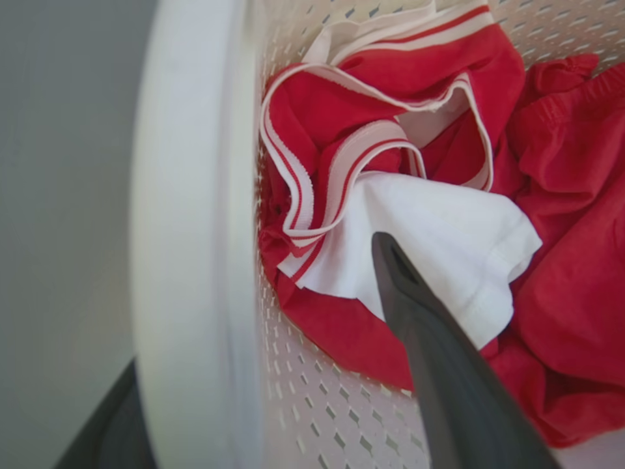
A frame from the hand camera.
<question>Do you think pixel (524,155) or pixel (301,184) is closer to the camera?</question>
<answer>pixel (301,184)</answer>
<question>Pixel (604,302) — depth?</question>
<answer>about 13.9 cm</answer>
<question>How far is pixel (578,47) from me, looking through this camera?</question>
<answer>about 15.3 cm</answer>
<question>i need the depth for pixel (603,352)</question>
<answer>about 13.5 cm</answer>
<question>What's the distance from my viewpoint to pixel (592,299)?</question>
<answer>about 14.0 cm</answer>
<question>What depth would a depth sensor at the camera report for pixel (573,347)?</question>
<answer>about 14.0 cm</answer>
